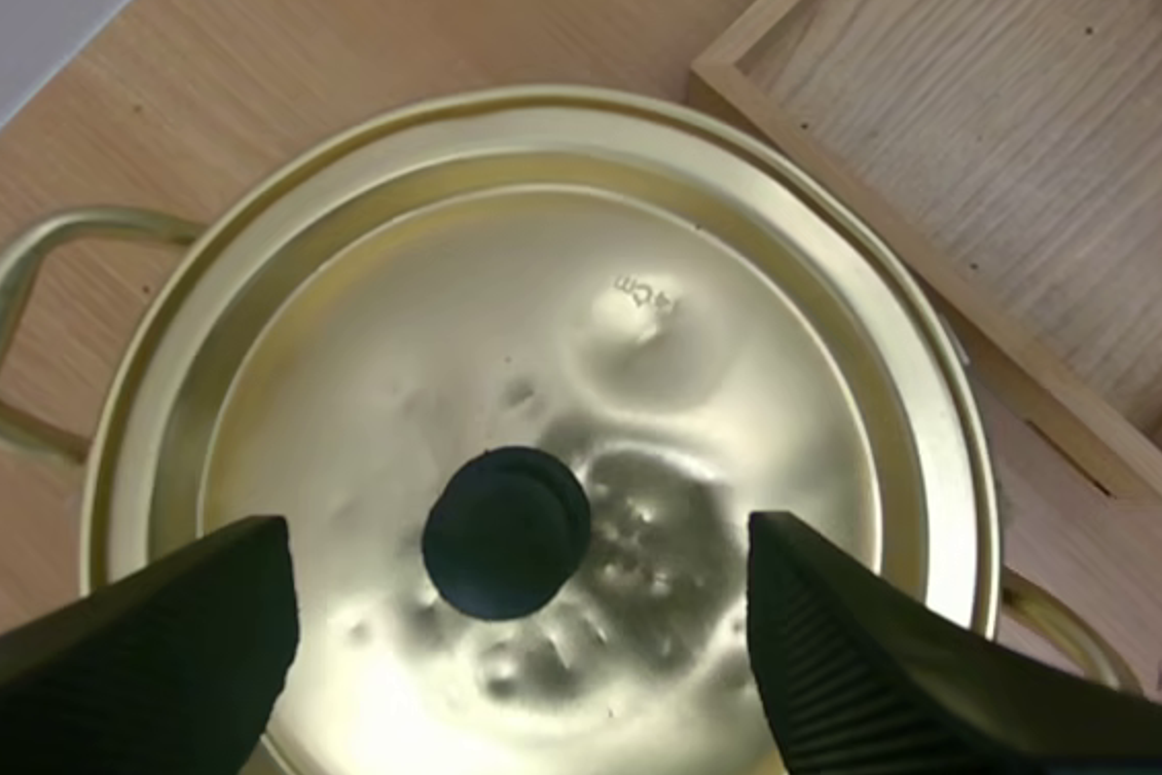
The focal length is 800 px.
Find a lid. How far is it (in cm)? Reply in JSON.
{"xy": [578, 274], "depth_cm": 15.7}
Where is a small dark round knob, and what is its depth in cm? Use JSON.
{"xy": [504, 535], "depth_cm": 12.1}
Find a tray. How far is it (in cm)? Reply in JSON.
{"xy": [998, 56], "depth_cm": 21.9}
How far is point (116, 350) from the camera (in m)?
0.232
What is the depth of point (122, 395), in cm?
15.3
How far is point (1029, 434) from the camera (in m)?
0.218
